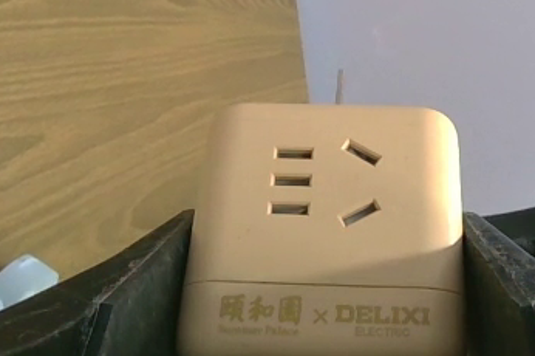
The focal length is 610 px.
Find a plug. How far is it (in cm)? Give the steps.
Pixel: (323, 276)
Endpoints: (190, 248), (461, 256)
Size in pixels = sqrt((461 - 190)^2 + (256 - 248)^2) = 271 px
Physical size: about 5.4 cm
Distance from the camera = focal length * physical size / size in pixels = 610 * 5.4 / 271 = 12.2 cm
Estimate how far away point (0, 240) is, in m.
0.288
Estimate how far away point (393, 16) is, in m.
0.718
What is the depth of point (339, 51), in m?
0.740
